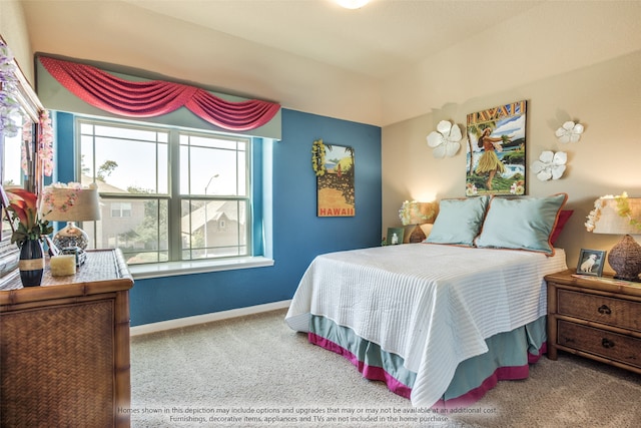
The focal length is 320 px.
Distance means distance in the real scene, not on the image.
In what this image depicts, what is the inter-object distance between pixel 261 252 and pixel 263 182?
0.83 meters

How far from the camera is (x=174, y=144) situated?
10.7 ft

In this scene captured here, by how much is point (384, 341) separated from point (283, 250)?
6.55ft

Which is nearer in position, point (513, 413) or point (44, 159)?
point (513, 413)

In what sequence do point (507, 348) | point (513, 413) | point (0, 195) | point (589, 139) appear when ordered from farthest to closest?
point (589, 139), point (507, 348), point (513, 413), point (0, 195)

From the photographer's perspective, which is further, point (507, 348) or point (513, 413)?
point (507, 348)

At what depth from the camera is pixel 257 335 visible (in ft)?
9.31

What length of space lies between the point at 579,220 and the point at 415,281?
6.18 feet

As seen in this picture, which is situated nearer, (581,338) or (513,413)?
(513,413)

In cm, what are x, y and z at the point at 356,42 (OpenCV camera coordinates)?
(35, -167, 311)

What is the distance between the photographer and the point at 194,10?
2.53 metres

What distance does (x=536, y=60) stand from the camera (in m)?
2.85

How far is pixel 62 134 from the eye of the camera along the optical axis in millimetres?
2701

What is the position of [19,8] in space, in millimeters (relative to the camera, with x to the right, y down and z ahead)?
(-1930, -1316, 2051)

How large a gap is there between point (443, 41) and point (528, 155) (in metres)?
1.38

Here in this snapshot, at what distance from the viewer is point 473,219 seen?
3084mm

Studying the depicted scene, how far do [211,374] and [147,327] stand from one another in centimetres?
111

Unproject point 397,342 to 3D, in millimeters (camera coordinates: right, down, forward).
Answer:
(449, 751, 1874)

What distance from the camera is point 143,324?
289cm

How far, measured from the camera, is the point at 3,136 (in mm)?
1397

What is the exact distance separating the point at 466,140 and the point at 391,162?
1.11m

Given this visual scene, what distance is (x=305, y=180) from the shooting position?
3.87 metres

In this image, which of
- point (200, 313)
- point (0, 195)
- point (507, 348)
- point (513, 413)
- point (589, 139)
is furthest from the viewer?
point (200, 313)
